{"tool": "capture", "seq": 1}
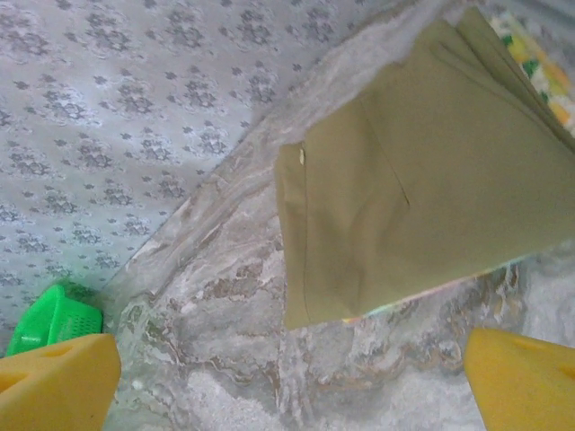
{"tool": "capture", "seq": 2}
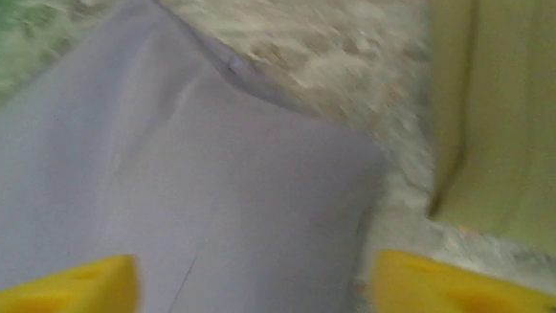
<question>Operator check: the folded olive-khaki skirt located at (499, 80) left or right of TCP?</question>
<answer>Right</answer>
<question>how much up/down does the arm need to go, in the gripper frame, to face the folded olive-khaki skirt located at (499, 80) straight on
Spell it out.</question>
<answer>Up by twenty-two millimetres</answer>
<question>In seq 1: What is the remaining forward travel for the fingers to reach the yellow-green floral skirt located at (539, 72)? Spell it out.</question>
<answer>One hundred ninety-nine millimetres</answer>
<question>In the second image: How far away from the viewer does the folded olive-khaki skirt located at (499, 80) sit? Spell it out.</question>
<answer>One hundred sixty-three millimetres</answer>
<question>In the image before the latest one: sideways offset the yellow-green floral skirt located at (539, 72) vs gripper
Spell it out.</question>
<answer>Right by one hundred eighty millimetres</answer>
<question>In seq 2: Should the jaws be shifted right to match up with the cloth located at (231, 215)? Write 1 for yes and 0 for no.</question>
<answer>0</answer>
